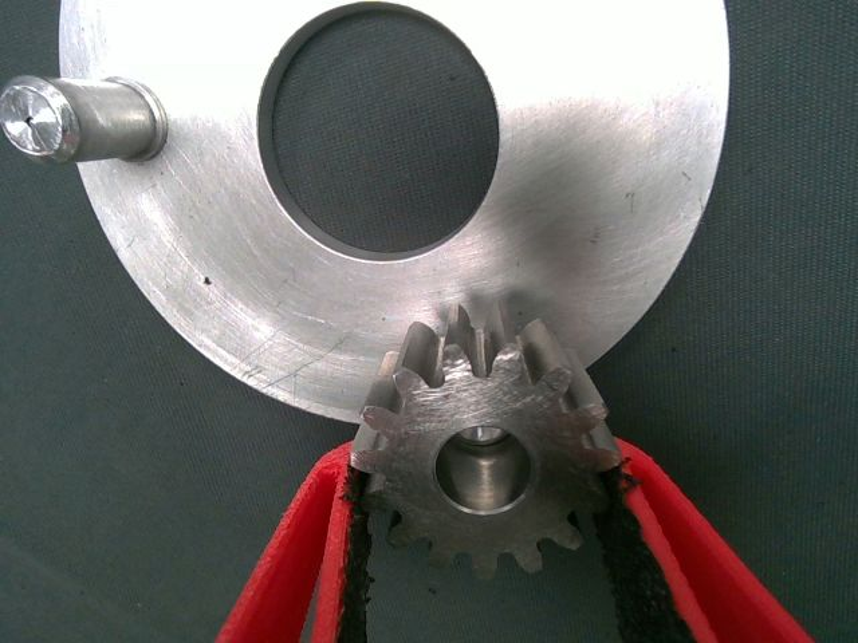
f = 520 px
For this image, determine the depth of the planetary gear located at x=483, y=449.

approximately 8.6 cm

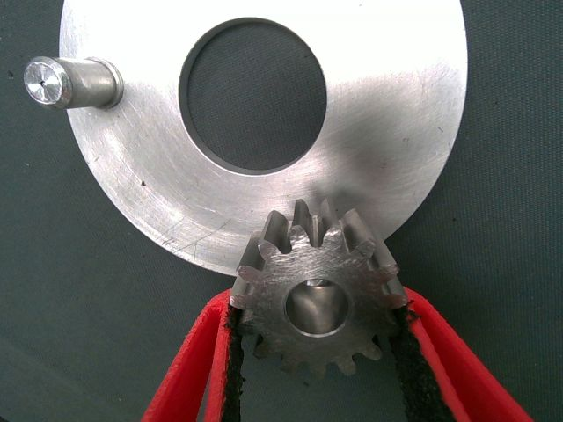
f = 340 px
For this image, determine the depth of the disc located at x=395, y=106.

approximately 10.8 cm

